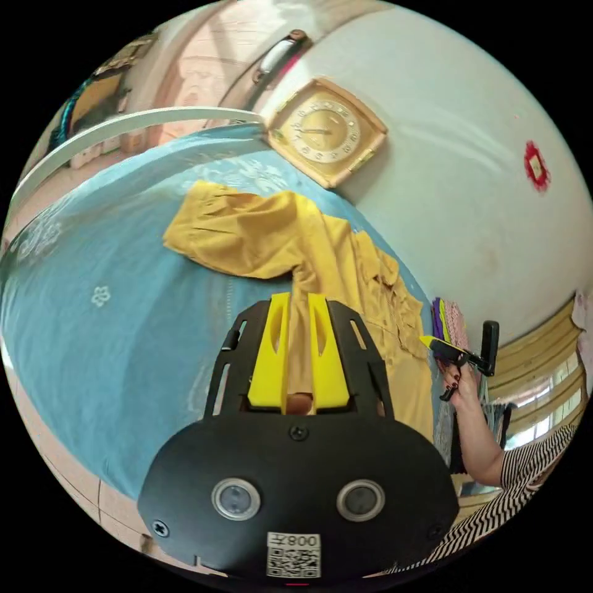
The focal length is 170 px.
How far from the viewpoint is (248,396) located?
2.42 inches

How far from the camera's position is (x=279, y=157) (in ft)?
1.714

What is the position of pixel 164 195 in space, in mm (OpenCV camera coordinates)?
(-233, -180, 208)

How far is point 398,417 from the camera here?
0.331 metres

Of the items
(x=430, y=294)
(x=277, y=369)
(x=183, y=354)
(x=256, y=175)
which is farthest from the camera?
(x=430, y=294)

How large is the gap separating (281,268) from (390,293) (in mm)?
408

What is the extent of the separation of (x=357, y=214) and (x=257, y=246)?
0.610 m

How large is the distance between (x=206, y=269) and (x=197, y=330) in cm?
8.6

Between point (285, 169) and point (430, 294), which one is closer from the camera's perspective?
point (285, 169)

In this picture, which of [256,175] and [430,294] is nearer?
[256,175]

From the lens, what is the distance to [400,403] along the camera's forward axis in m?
0.357

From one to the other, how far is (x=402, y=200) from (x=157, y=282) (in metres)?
0.907

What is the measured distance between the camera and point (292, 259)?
0.299 m

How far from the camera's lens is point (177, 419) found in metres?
0.125

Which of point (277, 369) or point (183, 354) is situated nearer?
point (277, 369)

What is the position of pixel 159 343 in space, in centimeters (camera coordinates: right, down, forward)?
(-15.2, 4.7, 14.6)

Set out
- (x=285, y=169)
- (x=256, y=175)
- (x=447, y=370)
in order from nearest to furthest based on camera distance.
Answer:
(x=256, y=175)
(x=285, y=169)
(x=447, y=370)

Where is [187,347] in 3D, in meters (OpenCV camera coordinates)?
(-0.126, 0.053, 0.165)

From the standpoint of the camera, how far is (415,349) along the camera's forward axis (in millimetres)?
506

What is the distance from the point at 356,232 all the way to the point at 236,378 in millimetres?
635

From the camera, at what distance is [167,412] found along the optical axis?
12.2 cm

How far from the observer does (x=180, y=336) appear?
0.538 feet

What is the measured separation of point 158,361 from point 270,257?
0.223 meters
